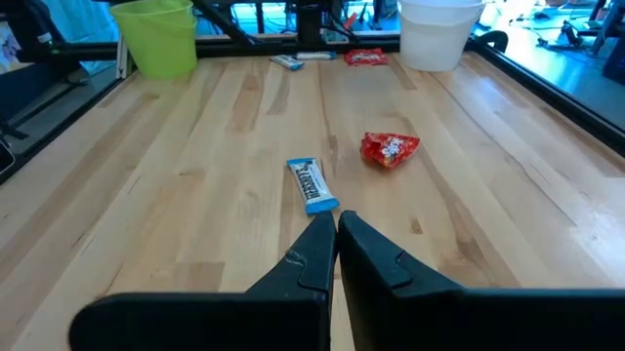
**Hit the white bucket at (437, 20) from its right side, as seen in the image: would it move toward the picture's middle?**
yes

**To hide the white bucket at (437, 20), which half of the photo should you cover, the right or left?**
right

